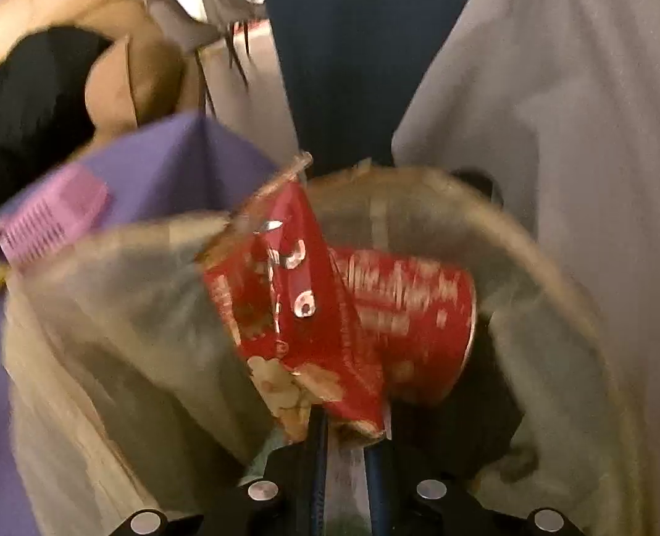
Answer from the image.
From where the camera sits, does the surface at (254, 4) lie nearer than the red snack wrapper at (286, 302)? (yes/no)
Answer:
No.
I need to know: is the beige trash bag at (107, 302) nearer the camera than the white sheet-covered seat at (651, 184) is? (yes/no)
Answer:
No.
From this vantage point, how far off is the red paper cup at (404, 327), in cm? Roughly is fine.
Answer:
14
